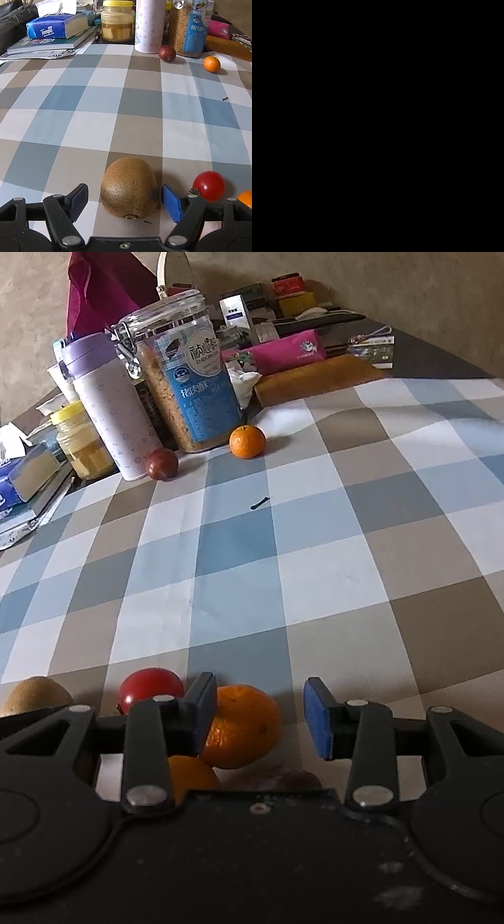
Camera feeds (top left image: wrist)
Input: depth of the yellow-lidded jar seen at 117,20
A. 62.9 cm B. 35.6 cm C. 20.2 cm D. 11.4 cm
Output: B
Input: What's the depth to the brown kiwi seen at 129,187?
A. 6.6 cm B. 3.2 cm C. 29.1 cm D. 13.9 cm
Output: D
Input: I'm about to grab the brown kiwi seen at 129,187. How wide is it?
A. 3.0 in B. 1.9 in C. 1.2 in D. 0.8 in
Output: B
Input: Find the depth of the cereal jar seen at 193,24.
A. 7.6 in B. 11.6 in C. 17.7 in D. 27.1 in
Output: B
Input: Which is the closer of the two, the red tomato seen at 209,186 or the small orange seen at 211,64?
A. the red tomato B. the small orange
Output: A
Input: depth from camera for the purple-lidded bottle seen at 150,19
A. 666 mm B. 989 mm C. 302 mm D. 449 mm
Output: C
